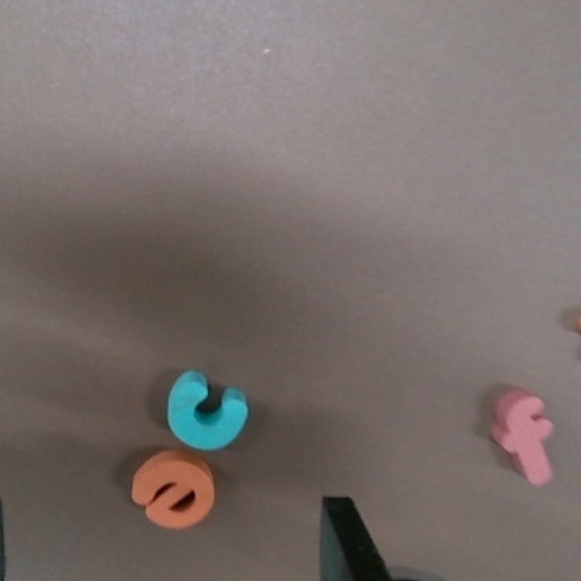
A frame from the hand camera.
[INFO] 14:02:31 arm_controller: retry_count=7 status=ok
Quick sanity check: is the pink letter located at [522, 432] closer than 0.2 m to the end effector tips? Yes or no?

yes

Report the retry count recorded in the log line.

The retry count is 7.

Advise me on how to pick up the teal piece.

Grip its thick curved body gently from both sides, taking care not to knock the orange piece right beside it.

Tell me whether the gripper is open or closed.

The gripper looks open, with a wide gap between its dark fingers.

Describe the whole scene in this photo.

A few small, colourful letter-shaped pieces lie scattered on a plain grey-brown surface. A teal one and an orange one sit close together on the left, a pink one lies on the right, and a bit of something orange shows at the right edge. Dark parts of the gripper are visible along the bottom and left edges.

